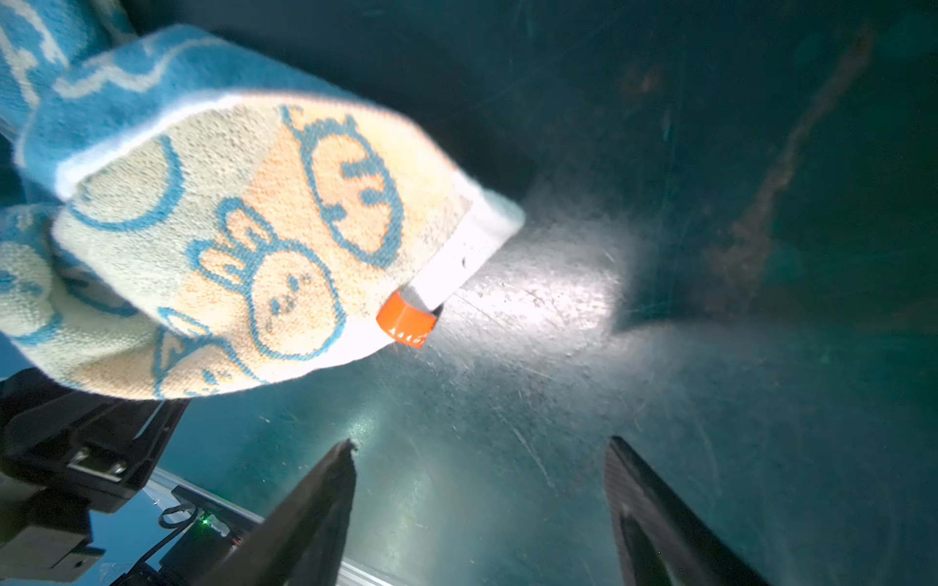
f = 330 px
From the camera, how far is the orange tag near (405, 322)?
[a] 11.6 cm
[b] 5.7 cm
[a] 11.6 cm
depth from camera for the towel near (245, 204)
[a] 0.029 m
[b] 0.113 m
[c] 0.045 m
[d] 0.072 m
[b] 0.113 m
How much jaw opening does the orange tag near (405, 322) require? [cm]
1.3 cm
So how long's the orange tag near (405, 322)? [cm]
1.9 cm
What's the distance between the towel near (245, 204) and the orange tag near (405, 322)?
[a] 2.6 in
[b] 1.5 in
[a] 2.6 in
